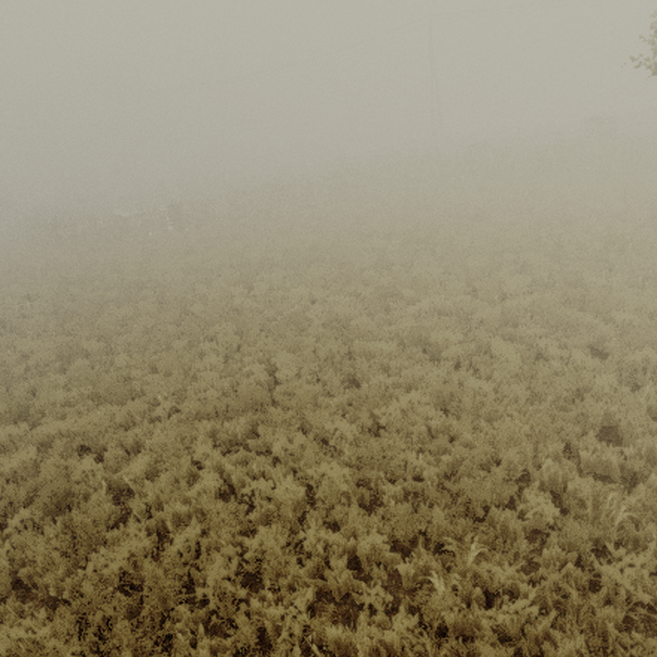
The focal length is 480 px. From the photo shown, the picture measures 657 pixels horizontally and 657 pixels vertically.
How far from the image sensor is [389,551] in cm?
594

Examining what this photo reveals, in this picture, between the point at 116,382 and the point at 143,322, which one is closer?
the point at 116,382

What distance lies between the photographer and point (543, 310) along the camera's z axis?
1136cm

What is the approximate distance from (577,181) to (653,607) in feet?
76.3

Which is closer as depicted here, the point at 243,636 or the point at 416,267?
the point at 243,636

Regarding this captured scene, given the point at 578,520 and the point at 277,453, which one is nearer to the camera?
the point at 578,520

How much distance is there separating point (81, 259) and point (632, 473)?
23.8 m

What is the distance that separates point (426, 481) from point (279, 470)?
2157mm

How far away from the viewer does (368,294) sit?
13.8 m

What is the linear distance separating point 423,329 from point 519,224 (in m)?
9.85

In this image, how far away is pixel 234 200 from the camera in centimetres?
2951

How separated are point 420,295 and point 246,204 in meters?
20.2

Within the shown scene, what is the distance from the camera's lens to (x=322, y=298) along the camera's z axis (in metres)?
14.0

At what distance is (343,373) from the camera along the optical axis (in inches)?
393

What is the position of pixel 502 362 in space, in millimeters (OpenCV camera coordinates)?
(3292, 655, 9224)

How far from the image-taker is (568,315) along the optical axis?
34.6 ft

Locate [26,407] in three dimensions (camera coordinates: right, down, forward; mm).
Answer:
(-6503, 1691, 9874)

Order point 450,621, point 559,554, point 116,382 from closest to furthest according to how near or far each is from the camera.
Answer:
1. point 450,621
2. point 559,554
3. point 116,382

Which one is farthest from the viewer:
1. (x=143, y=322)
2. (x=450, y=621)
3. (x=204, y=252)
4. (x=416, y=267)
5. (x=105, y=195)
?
(x=105, y=195)

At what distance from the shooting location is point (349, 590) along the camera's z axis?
5.46 m

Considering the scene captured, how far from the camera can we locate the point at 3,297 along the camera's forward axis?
1752 centimetres

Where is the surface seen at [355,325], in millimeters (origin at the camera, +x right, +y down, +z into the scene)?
(622, -70, 11514)
